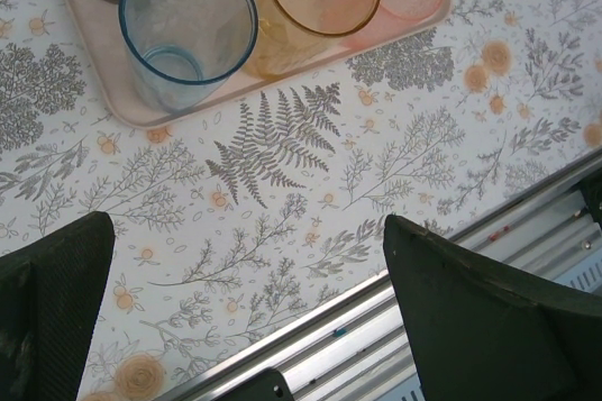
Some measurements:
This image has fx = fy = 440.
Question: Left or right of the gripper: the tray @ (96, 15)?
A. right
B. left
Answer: B.

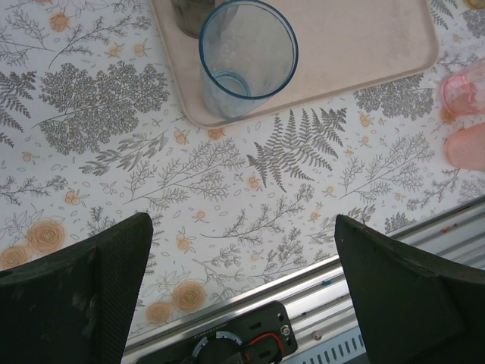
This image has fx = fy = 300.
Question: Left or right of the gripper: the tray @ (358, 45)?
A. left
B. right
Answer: B.

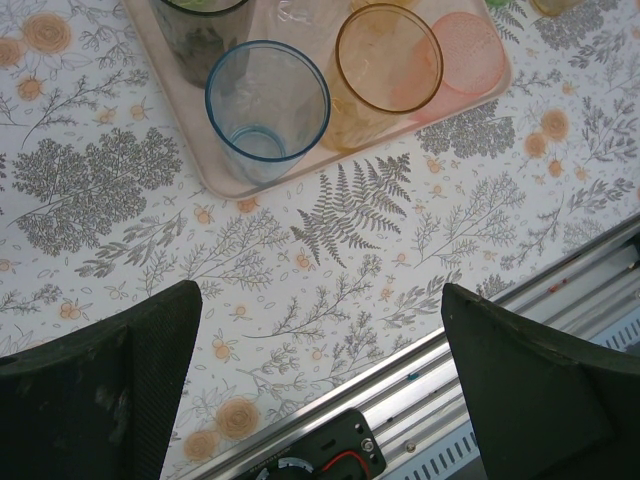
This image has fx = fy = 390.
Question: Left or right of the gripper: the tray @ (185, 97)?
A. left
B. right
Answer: A.

